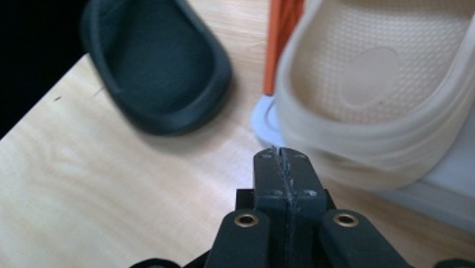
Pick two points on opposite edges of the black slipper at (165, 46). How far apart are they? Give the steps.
True size ≈ 9.0 cm
Opposite edges: (106, 86), (202, 22)
Apparent size = √((202 - 106)² + (86 - 22)²) = 115 px
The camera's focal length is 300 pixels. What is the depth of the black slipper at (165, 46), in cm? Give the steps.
Distance from the camera = focal length · true size / apparent size = 300 · 9.0 / 115 = 23.5 cm
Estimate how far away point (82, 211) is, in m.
0.212
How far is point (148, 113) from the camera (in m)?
0.202
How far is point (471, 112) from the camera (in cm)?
14.9
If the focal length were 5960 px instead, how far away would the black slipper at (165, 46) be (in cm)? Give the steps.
Distance from the camera = focal length · true size / apparent size = 5960 · 9.0 / 115 = 466.4 cm
